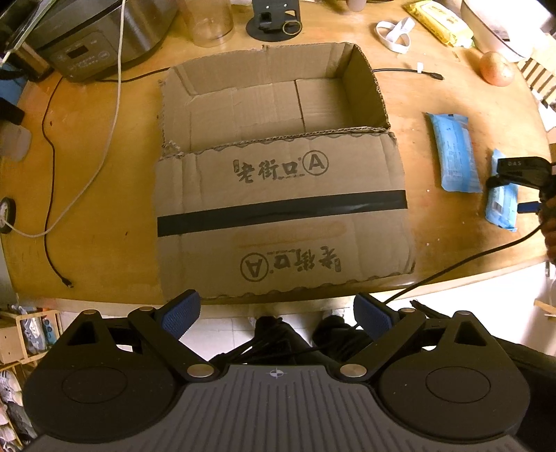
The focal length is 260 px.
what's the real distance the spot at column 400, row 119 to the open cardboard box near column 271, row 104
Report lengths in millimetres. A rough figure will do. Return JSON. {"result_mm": 181}
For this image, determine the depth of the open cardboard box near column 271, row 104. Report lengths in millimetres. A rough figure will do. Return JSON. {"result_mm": 307}
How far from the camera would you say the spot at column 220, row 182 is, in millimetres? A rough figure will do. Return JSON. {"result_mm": 214}
